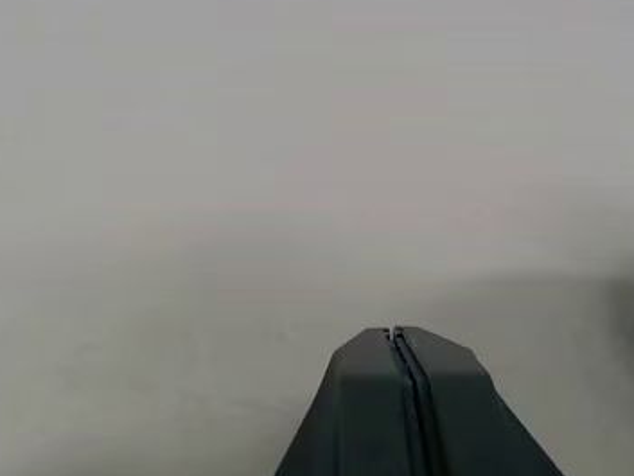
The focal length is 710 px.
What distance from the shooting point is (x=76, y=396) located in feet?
0.435

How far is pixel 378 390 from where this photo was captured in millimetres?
72

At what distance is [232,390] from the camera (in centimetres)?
14.1

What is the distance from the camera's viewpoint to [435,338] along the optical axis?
0.086 m

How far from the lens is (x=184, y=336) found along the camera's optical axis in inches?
5.96

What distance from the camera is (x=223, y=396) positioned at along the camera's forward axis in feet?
0.458

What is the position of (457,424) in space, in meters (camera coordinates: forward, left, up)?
(0.068, -0.014, -0.018)

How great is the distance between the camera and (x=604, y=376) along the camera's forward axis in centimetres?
15.7

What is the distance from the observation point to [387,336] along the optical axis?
0.299ft

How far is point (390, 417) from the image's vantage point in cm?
6.9
